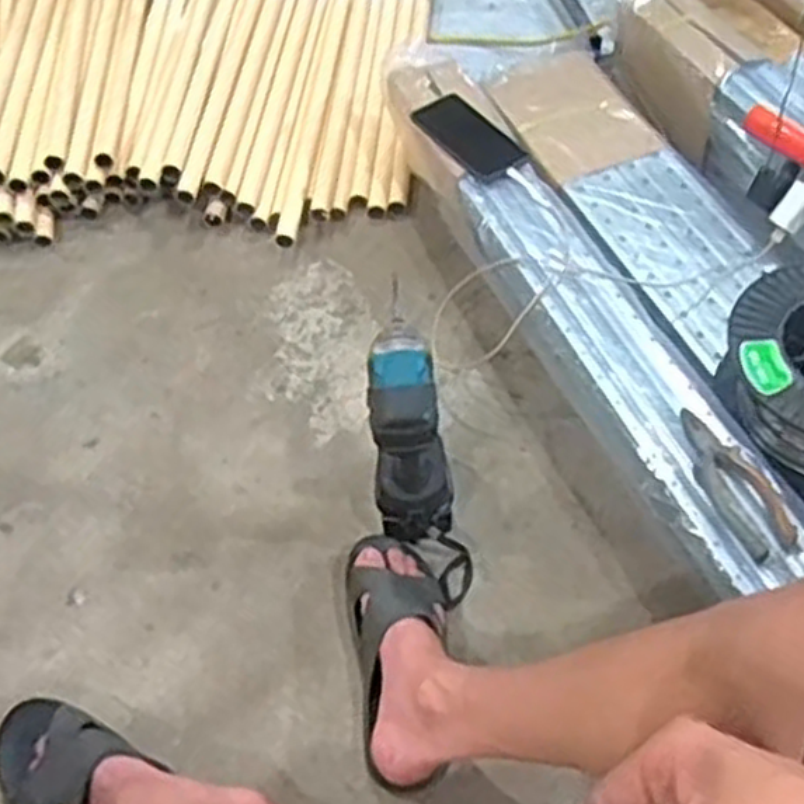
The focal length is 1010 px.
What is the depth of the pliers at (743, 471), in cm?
93.5
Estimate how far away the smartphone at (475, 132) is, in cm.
125.1
